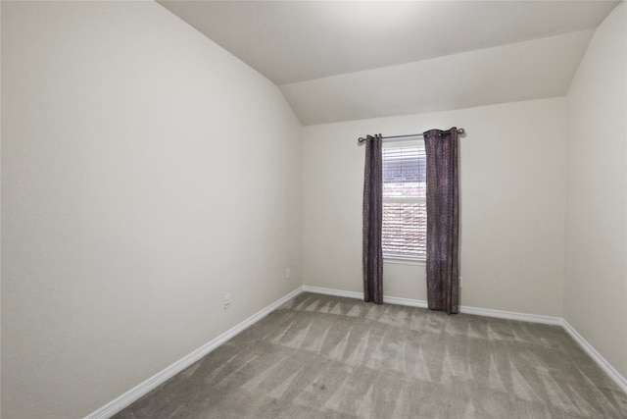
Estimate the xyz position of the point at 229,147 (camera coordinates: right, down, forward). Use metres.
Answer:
(-0.79, -0.58, 2.66)

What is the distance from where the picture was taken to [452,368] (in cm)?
218

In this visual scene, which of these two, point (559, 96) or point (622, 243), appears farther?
point (559, 96)

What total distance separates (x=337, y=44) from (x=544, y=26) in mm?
1654

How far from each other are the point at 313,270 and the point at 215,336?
5.92 ft

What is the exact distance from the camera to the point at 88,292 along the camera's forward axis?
5.24ft

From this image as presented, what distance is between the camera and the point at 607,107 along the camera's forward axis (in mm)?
2131

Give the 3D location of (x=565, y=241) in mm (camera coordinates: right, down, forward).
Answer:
(2581, 331, 2887)

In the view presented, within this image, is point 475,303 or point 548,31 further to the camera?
point 475,303

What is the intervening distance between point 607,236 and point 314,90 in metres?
3.01

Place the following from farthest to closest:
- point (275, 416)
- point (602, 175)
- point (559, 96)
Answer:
point (559, 96)
point (602, 175)
point (275, 416)

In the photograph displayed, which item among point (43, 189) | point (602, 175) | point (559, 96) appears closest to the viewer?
point (43, 189)

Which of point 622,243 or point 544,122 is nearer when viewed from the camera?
point 622,243

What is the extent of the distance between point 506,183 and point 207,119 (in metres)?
3.14

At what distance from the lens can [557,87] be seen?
2.81 metres

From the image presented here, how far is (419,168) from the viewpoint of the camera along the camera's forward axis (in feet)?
11.5

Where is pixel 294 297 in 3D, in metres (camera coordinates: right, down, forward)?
(-0.26, 1.19, 3.81)

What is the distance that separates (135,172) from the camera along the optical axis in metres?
1.84

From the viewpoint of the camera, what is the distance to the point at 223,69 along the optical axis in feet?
8.45

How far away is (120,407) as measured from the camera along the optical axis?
5.73 ft

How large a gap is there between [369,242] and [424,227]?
2.29 ft

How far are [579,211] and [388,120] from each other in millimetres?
2128

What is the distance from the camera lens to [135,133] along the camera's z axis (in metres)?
1.84
